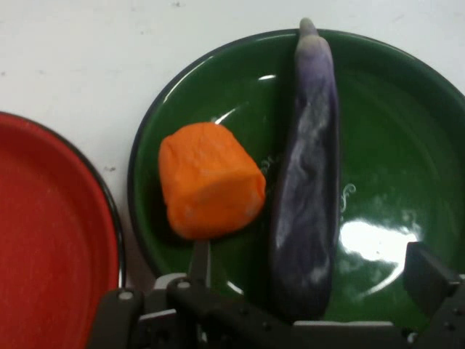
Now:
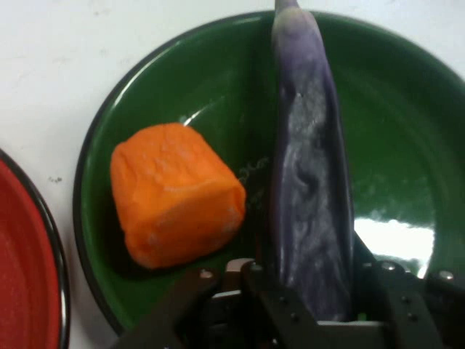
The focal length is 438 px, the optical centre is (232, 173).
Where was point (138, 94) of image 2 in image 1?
[180, 97]
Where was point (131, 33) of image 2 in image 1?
[175, 47]
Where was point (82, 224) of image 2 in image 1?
[134, 200]
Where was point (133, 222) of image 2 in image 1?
[174, 197]
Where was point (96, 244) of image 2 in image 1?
[145, 216]
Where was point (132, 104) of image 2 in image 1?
[175, 106]
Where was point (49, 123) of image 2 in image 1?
[106, 121]
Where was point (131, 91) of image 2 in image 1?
[174, 95]
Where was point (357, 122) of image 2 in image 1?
[367, 125]
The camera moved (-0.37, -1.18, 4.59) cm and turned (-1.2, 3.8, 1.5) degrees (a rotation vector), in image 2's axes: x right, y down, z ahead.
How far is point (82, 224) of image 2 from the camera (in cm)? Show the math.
In image 1: (134, 200)
Lens distortion: small
Corrected for the turn = (134, 200) rotated by (1.2, -3.8, -1.5) degrees = (104, 194)
Shift in y = 194 - 224 = -30 px
Pixels from centre = 194 - 173 = 21 px
Depth = (focal length * move down - pixels from centre * move ahead) / shift = (438 * (-1.18) - 21 * 4.59) / (-30) = (-516.84 - 96.39) / (-30) = -613.23 / (-30) = 20.4 cm
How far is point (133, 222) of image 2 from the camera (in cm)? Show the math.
In image 1: (174, 197)
Lens distortion: small
Corrected for the turn = (174, 197) rotated by (1.2, -3.8, -1.5) degrees = (145, 190)
Shift in y = 190 - 222 = -32 px
Pixels from centre = 190 - 173 = 17 px
Depth = (focal length * move down - pixels from centre * move ahead) / shift = (438 * (-1.18) - 17 * 4.59) / (-32) = (-516.84 - 78.03) / (-32) = -594.87 / (-32) = 18.6 cm
